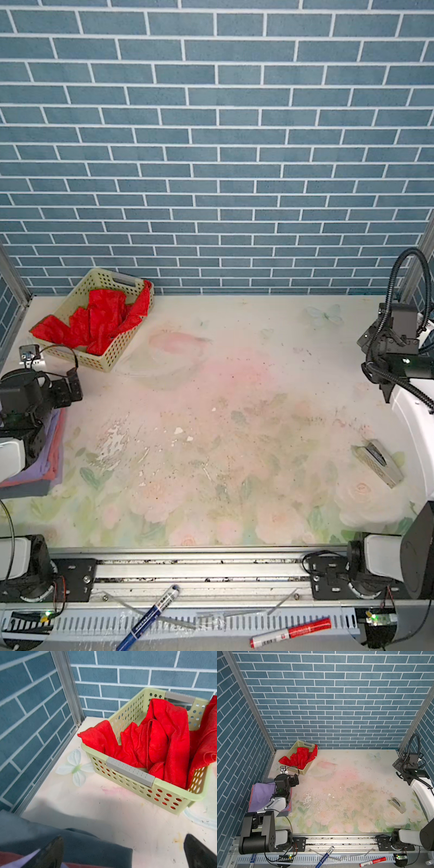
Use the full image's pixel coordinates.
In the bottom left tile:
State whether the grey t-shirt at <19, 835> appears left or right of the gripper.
Hmm, left.
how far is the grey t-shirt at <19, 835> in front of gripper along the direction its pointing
Roughly 44 mm.
